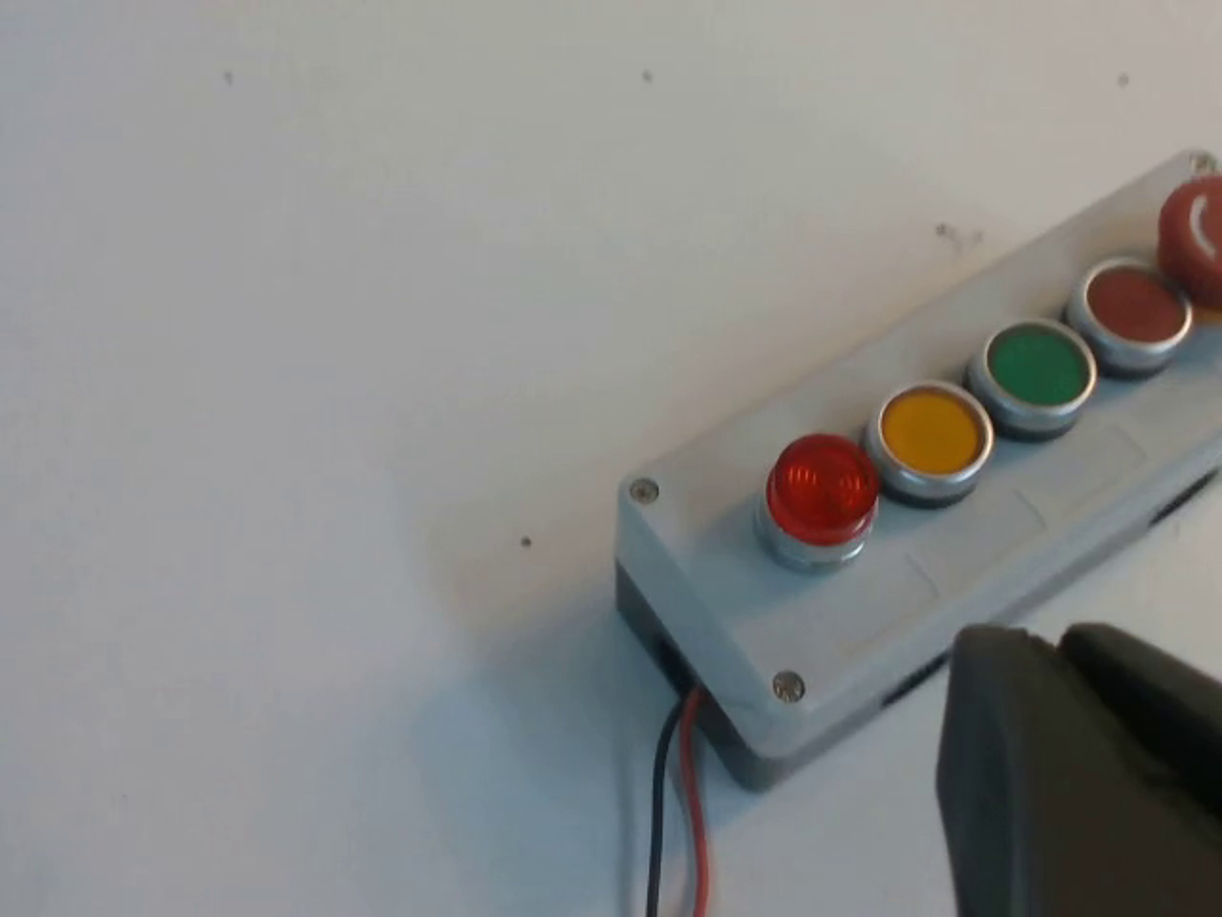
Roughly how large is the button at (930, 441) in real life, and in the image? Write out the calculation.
Actual size ≈ 3.0 cm
Endpoints: (904, 388), (959, 499)
Size in the image = √((959 - 904)² + (499 - 388)²) = 124 px
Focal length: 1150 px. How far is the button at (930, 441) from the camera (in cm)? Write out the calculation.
Distance from the camera = focal length · actual size / size in the image = 1150 · 3.0 / 124 = 27.8 cm
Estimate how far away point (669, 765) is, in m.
0.32
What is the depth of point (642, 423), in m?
0.37
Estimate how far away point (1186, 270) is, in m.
0.29
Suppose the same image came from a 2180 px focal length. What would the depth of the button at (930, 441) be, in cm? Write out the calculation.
Distance from the camera = focal length · actual size / size in the image = 2180 · 3.0 / 124 = 52.7 cm
